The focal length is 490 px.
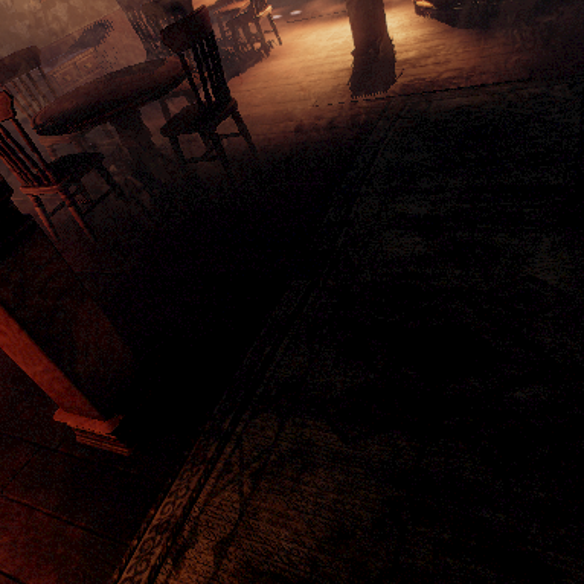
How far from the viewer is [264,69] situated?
620 centimetres

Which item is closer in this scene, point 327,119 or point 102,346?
point 102,346

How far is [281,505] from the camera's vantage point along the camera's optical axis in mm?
1815

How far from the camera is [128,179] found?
452 centimetres

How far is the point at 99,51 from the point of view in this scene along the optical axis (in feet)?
25.9

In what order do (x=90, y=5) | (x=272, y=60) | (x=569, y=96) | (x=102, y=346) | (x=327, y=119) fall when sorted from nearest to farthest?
(x=102, y=346)
(x=569, y=96)
(x=327, y=119)
(x=272, y=60)
(x=90, y=5)

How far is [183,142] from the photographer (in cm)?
503

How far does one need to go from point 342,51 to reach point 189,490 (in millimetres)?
5482

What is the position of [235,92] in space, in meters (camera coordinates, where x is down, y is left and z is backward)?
(-2.41, 0.66, -5.82)

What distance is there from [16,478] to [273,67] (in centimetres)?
542

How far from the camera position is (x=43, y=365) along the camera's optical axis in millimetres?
1950

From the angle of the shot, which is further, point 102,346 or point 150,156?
point 150,156

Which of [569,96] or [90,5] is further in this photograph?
[90,5]

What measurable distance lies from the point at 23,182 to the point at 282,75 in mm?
3316

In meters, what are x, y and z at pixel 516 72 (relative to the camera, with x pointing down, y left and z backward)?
(-1.85, -1.89, -3.97)

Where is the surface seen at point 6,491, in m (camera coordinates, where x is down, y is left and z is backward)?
(0.90, 1.29, -2.30)

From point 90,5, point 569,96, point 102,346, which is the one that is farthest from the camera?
point 90,5

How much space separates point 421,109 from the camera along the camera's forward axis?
396cm

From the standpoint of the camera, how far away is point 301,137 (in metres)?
4.29

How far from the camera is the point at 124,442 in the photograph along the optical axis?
221 centimetres

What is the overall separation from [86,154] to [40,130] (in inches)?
14.2

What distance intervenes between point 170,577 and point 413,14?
6691mm

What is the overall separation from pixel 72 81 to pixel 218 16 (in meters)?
2.38
